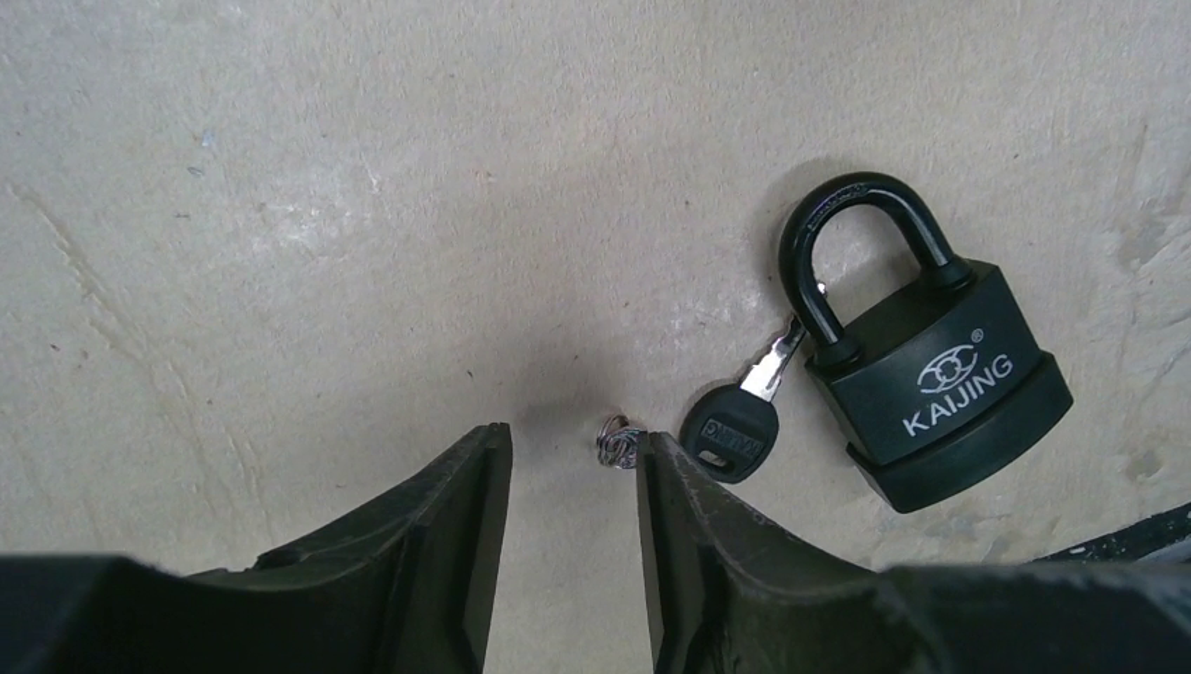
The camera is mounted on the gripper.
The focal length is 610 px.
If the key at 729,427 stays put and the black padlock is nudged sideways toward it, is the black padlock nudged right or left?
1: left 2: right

1: left

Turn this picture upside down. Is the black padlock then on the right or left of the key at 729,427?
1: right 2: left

2: left

